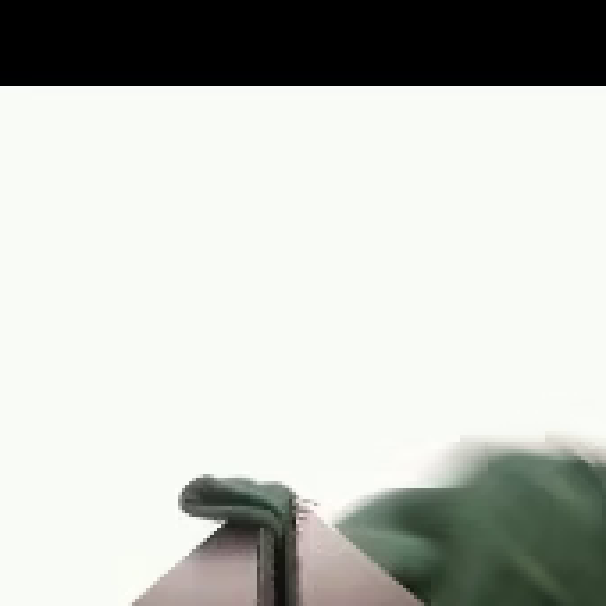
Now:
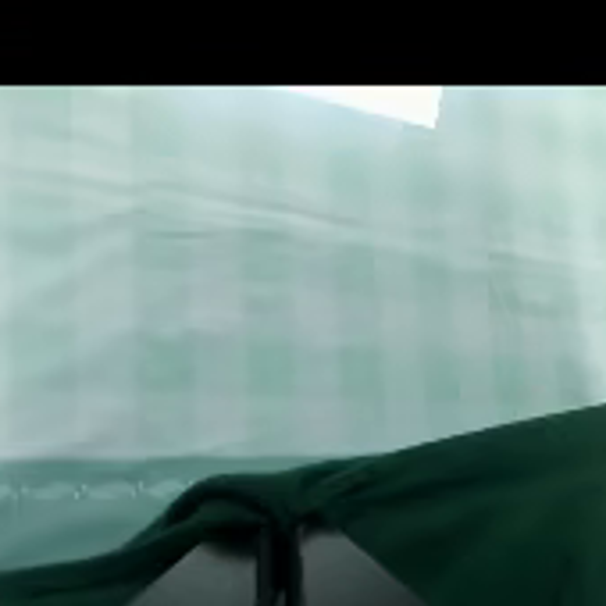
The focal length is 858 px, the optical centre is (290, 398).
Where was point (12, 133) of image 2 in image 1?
out of view
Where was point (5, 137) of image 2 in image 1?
out of view
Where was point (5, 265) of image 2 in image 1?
out of view
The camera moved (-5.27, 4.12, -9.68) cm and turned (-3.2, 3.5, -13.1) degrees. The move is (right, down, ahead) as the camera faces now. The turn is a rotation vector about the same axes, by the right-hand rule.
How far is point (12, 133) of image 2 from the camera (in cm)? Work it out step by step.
Match in image 1: out of view, so can't triangulate
Depth by eye ≈ 50.3 cm
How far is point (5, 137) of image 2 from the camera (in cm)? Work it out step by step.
Match in image 1: out of view, so can't triangulate
Depth by eye ≈ 50.1 cm
